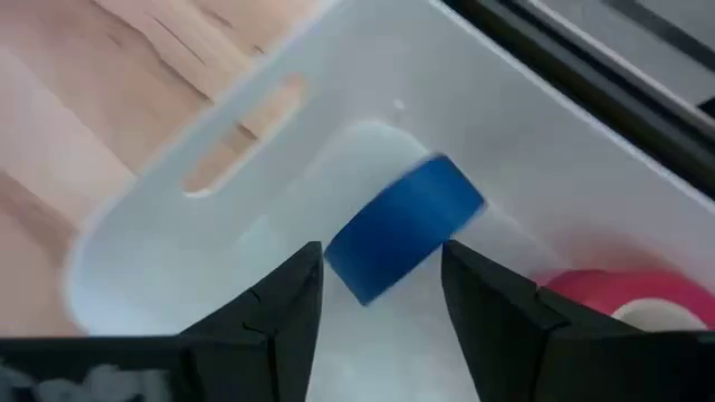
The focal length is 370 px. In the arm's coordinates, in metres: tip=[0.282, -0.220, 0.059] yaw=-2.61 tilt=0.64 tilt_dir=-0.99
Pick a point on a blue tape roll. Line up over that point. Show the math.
Blue tape roll: at (404, 230)
Where the gripper would land: (391, 262)
Offset right in the picture ≈ 0.005 m
Offset up in the picture ≈ 0.010 m
Picture right, in the arm's axes = (cos(yaw), sin(yaw)) = (cos(-2.61), sin(-2.61)) = (-0.862, -0.507)
Picture up, in the arm's axes = (-sin(yaw), cos(yaw)) = (0.507, -0.862)
Move = offset right · picture right + offset up · picture up = 0.005 · (-0.862, -0.507) + 0.010 · (0.507, -0.862) = (0.001, -0.011) m
New position = tip + move = (0.282, -0.220) + (0.001, -0.011) = (0.283, -0.231) m
Length of the move = √(0.001² + (-0.011)²) = 0.011 m
Lined up to begin with (within 0.02 m)? 0.011 < 0.02, so yes
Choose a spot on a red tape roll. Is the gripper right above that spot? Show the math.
Red tape roll: at (609, 296)
Where the gripper would land: (391, 262)
Offset right in the picture ≈ 0.076 m
Offset up in the picture ≈ -0.010 m
Picture right, in the arm's axes = (cos(yaw), sin(yaw)) = (cos(-2.61), sin(-2.61)) = (-0.862, -0.507)
Picture up, in the arm's axes = (-sin(yaw), cos(yaw)) = (0.507, -0.862)
Move = offset right · picture right + offset up · picture up = 0.076 · (-0.862, -0.507) + (-0.010) · (0.507, -0.862) = (-0.071, -0.030) m
New position = tip + move = (0.282, -0.220) + (-0.071, -0.030) = (0.211, -0.250) m
Length of the move = √((-0.071)² + (-0.030)²) = 0.077 m
Lined up (within 0.02 m)? 0.077 ≥ 0.02, so no
